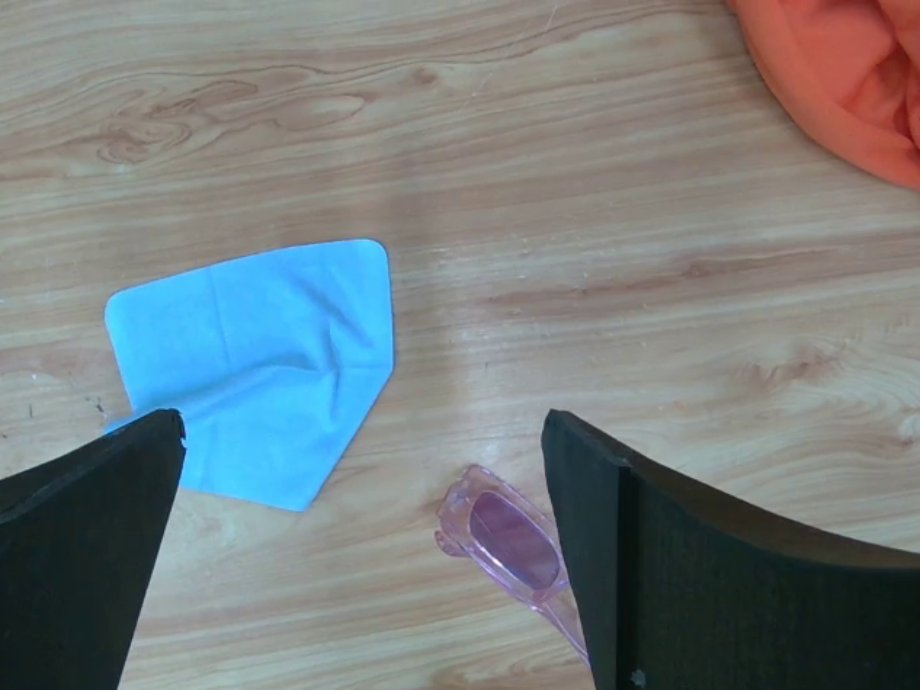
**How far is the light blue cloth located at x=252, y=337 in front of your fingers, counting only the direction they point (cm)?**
Roughly 11.6 centimetres.

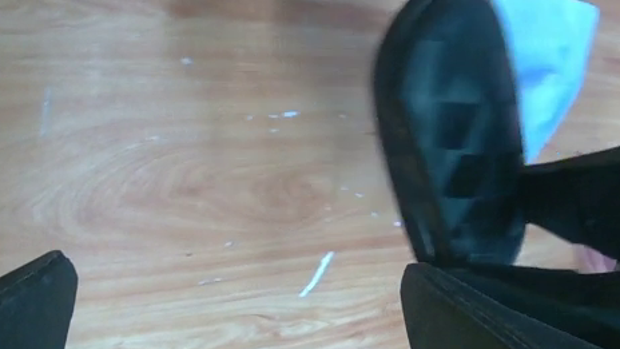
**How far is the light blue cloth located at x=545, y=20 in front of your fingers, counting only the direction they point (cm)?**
Roughly 28.2 centimetres.

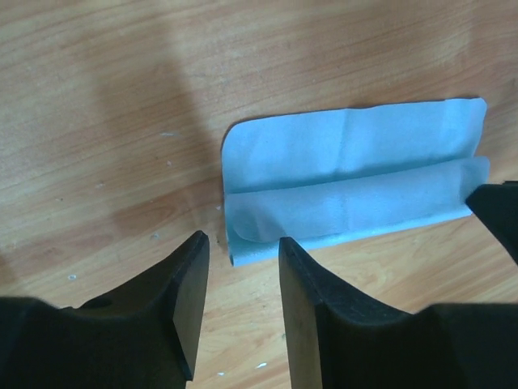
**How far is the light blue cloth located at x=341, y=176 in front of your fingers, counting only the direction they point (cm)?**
Roughly 3.4 centimetres.

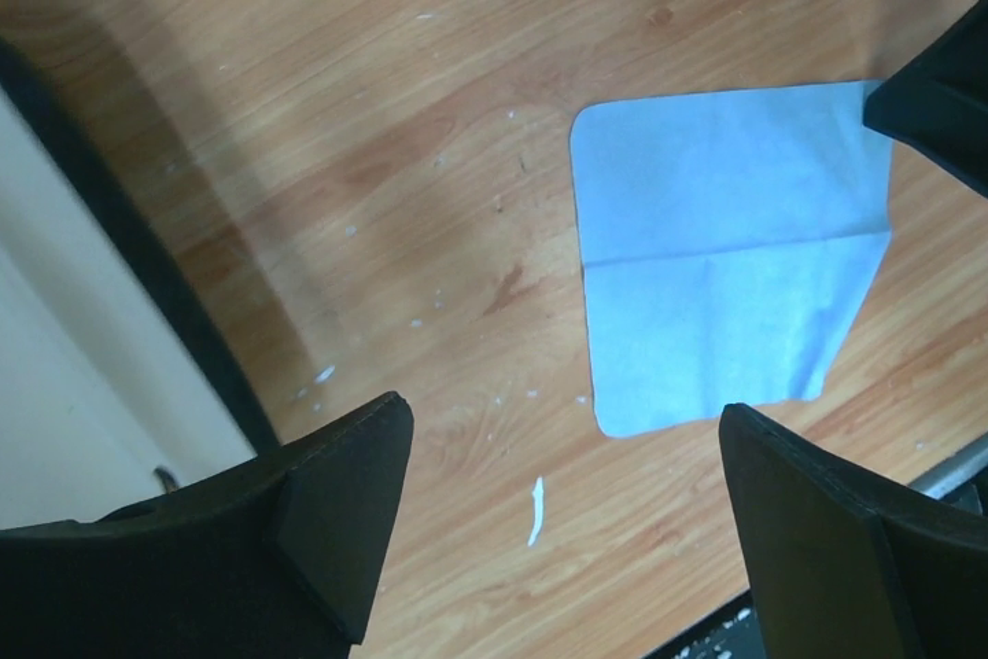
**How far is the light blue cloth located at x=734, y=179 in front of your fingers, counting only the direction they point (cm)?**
Roughly 11.8 centimetres.

